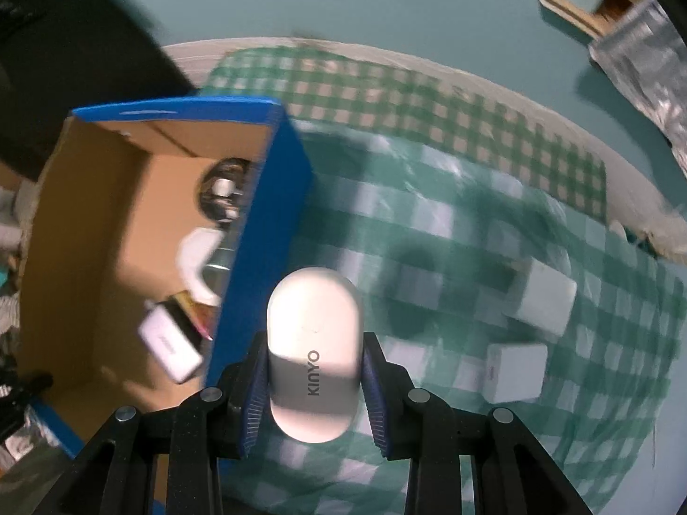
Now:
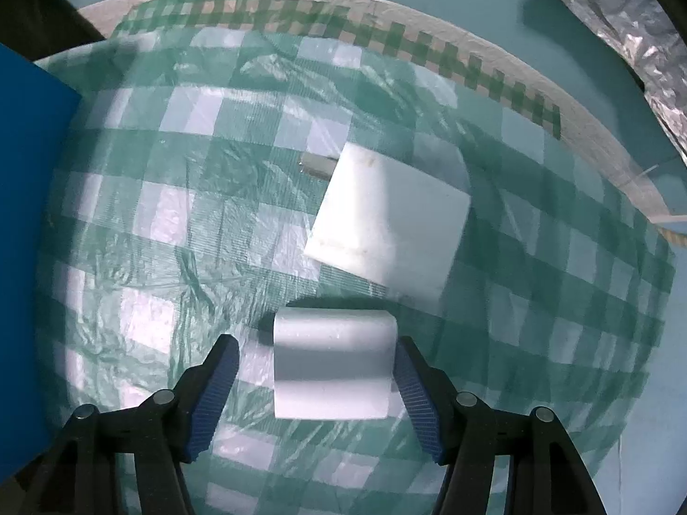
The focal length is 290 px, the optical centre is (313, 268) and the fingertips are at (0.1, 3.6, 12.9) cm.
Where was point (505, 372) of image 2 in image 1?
[583, 375]
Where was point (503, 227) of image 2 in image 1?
[584, 292]
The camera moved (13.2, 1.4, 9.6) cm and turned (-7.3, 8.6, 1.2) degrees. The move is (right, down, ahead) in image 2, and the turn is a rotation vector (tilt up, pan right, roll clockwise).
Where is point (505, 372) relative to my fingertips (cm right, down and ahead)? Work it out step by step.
Match in image 1: (583, 375)
Lens distortion: too large to triangulate
Estimated depth ≈ 14.0 cm
Right of the camera ≈ 11.7 cm
Down from the camera ≈ 6.4 cm
From the fingertips = (right, down, depth) − fingertips = (11.7, 6.4, 14.0) − (0.1, 3.6, 12.9) = (11.6, 2.8, 1.1) cm
Is that point where the fingertips would close? no
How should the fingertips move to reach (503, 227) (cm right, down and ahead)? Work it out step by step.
Match in image 1: (584, 292)
Lens distortion: too large to triangulate
Estimated depth ≈ 13.6 cm
Right of the camera ≈ 10.6 cm
Down from the camera ≈ -2.3 cm
From the fingertips = (right, down, depth) − fingertips = (10.6, -2.3, 13.6) − (0.1, 3.6, 12.9) = (10.5, -5.9, 0.7) cm
Is that point where the fingertips would close? no
